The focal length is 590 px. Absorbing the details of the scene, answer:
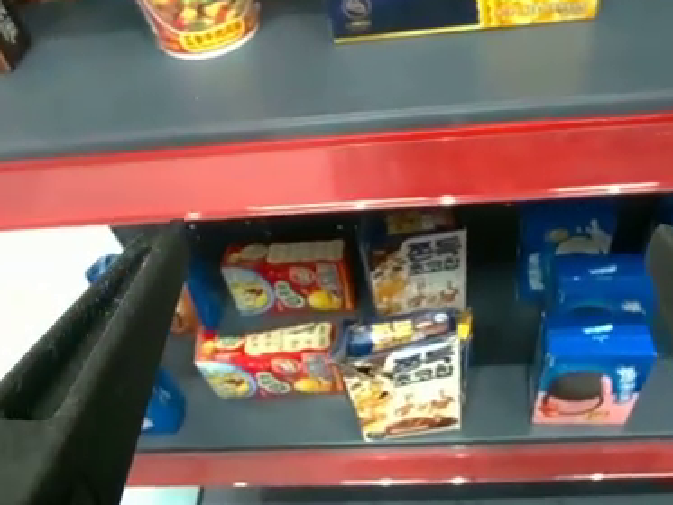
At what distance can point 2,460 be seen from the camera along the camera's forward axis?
0.076 metres

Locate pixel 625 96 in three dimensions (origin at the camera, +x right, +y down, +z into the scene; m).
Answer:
(0.144, -0.078, 0.286)

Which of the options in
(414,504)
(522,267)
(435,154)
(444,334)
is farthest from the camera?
(414,504)

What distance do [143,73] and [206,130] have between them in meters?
0.082

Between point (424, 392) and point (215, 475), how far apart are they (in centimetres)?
25.1

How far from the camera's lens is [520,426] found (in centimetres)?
59.2

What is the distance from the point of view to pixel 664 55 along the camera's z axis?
1.001 ft

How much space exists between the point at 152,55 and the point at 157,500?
0.870m

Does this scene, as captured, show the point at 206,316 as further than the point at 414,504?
No

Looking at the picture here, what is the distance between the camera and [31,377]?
89 millimetres

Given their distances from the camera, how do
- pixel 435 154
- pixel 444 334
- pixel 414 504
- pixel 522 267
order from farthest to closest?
pixel 414 504 → pixel 522 267 → pixel 444 334 → pixel 435 154

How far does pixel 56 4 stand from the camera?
1.482 ft

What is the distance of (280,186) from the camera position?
1.040 feet

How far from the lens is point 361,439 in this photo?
23.62 inches

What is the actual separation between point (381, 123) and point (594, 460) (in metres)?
0.462

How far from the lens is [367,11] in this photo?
343mm

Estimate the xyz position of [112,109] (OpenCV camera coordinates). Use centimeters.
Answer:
(-12.5, -8.1, 34.2)

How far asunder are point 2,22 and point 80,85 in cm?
7.7

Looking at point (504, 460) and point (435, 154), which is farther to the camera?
point (504, 460)

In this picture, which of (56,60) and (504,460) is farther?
(504,460)

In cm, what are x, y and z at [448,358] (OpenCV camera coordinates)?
(10.1, 9.4, 51.5)

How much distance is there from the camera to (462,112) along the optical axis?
297mm

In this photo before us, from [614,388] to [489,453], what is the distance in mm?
141
